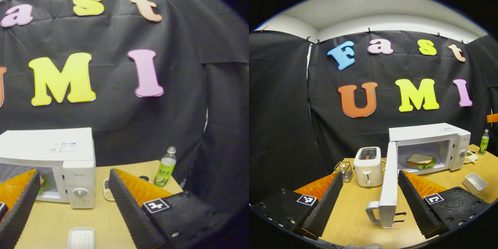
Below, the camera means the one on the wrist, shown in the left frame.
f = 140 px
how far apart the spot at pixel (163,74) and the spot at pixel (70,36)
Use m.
Roughly 0.573 m in a straight line.
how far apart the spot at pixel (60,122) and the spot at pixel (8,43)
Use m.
Roughly 0.637 m in a straight line.
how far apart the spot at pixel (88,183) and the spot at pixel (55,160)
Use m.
Roughly 0.119 m in a straight line.
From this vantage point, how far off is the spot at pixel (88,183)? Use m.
It's about 0.344 m away.
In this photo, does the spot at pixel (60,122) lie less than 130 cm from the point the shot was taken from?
Yes
